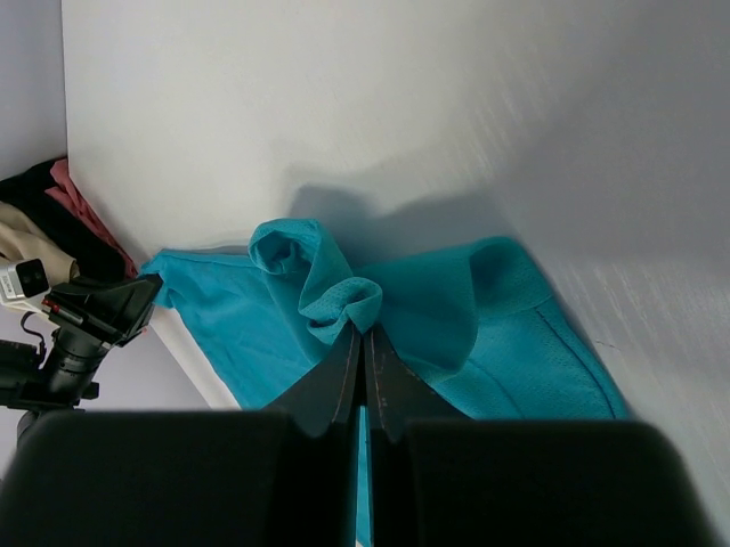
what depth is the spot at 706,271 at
Close to 4.5 in.
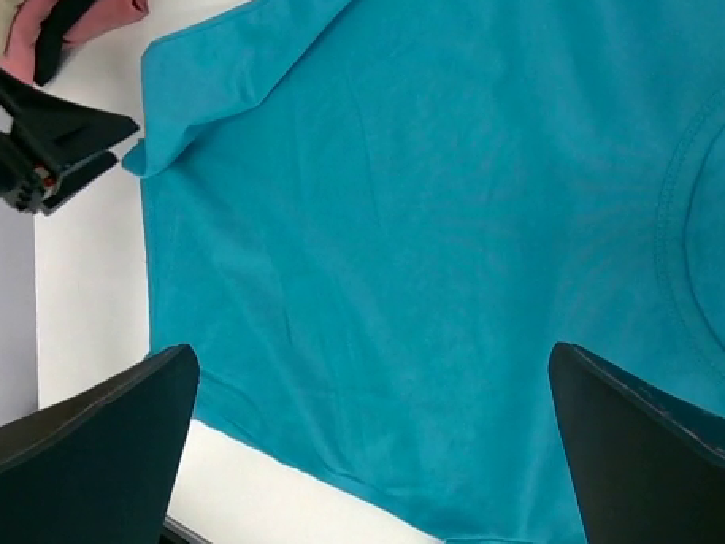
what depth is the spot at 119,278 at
Close to 26.5 in.
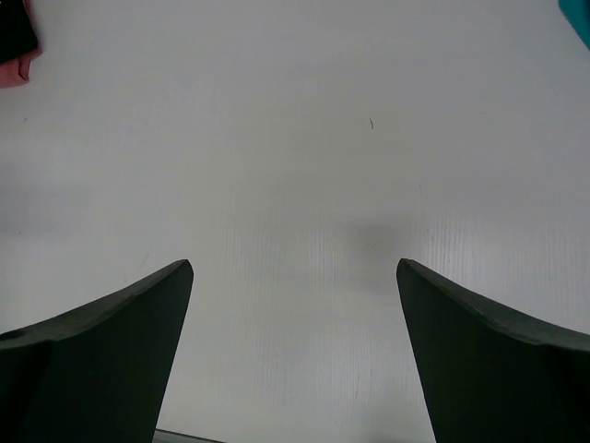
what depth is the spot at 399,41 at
Close to 17.1 in.
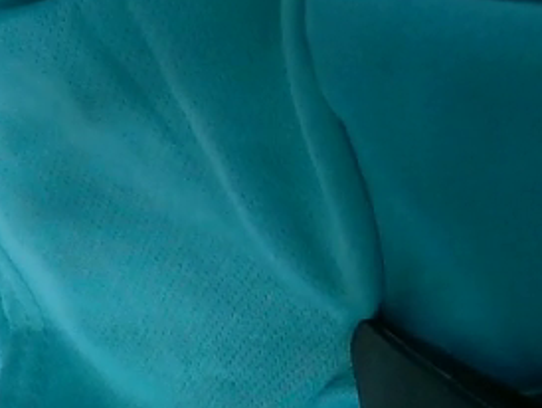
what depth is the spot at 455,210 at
Close to 4.7 in.
